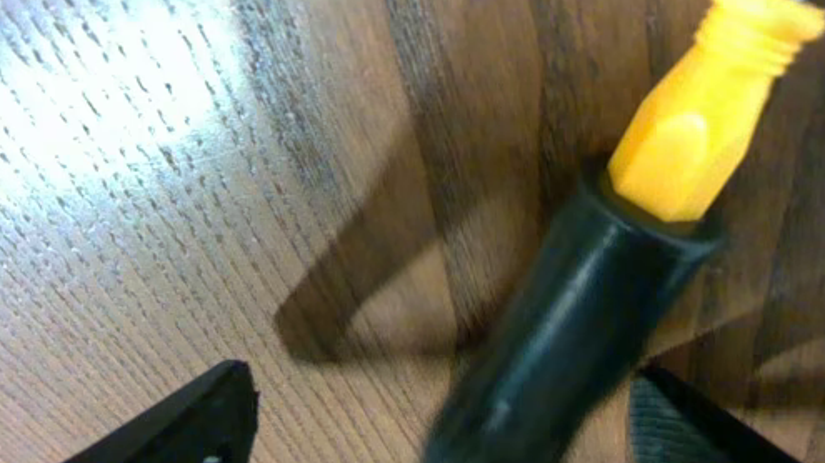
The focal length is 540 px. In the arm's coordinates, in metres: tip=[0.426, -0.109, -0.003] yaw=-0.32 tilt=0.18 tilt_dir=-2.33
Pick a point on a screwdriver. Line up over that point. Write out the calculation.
Screwdriver: at (634, 233)
Going straight down, the gripper lands at: (444, 386)
Offset right in the image ≈ 0.024 m
Offset up in the image ≈ 0.043 m
Image right, in the arm's axes = (cos(yaw), sin(yaw)) = (cos(-0.32), sin(-0.32)) = (0.949, -0.315)
Image up, in the arm's axes = (-sin(yaw), cos(yaw)) = (0.315, 0.949)
Move = offset right × image right + offset up × image up = 0.024 × (0.949, -0.315) + 0.043 × (0.315, 0.949) = (0.036, 0.033) m
New position = tip + move = (0.426, -0.109) + (0.036, 0.033) = (0.462, -0.076) m
Distance to move = √(0.036² + 0.033²) = 0.049 m
Already lined up (within 0.02 m)? 0.049 ≥ 0.02, so no
